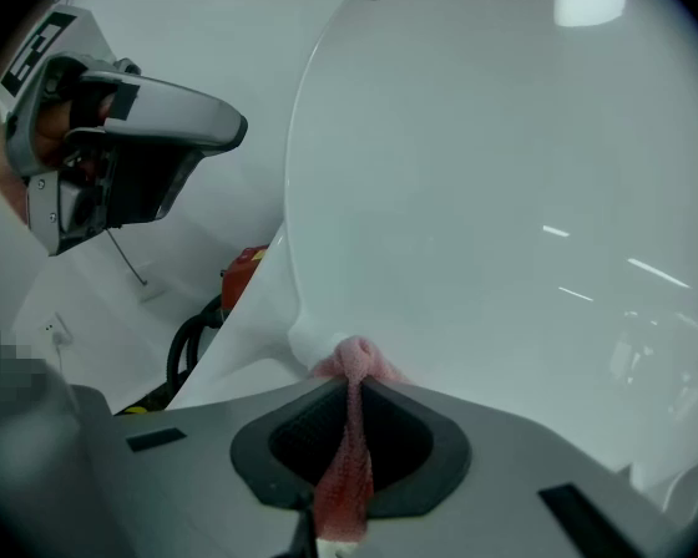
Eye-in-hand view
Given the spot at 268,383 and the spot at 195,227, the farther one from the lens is the spot at 195,227.
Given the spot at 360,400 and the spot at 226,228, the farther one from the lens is the spot at 226,228.
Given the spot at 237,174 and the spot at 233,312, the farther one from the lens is the spot at 237,174.
